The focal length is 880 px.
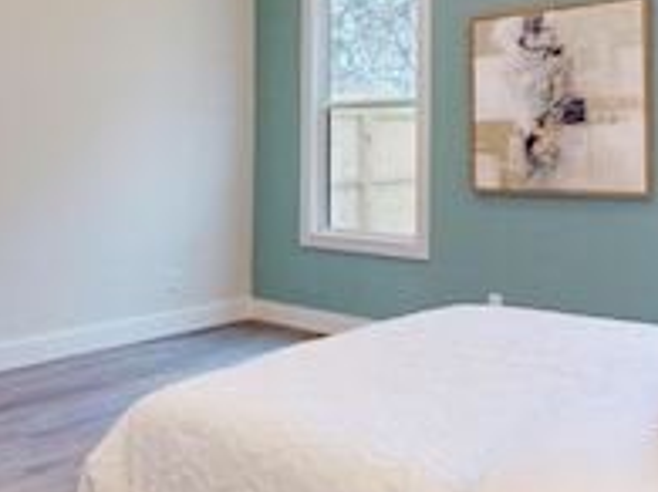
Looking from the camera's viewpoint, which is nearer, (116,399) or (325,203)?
(116,399)

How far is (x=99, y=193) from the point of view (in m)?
4.95

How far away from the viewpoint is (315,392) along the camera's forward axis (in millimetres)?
1907

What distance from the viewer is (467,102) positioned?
464cm

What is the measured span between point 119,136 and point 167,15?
2.65 ft

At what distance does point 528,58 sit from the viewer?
14.2 feet

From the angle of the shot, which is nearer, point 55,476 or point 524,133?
point 55,476

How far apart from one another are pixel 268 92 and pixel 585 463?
4503 millimetres

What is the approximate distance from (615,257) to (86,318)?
2854 mm

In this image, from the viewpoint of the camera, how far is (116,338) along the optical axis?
16.8 feet

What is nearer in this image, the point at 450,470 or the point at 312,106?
the point at 450,470

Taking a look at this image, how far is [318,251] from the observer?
5459mm

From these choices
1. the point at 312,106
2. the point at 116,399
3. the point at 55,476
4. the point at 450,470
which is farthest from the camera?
the point at 312,106

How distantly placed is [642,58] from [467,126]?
3.36 feet

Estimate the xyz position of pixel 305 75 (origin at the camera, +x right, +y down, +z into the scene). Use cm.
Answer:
(-15, -109, 540)

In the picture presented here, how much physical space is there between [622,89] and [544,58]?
431mm

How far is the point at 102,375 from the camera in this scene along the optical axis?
455 centimetres

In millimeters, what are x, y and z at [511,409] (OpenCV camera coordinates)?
(366, 318, 1829)

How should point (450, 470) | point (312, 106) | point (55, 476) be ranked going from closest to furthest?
point (450, 470)
point (55, 476)
point (312, 106)

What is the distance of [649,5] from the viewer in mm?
3897

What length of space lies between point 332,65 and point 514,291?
1.85 meters

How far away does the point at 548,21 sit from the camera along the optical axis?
13.9 ft

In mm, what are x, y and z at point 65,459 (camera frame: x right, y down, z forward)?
(-999, 788, 3429)
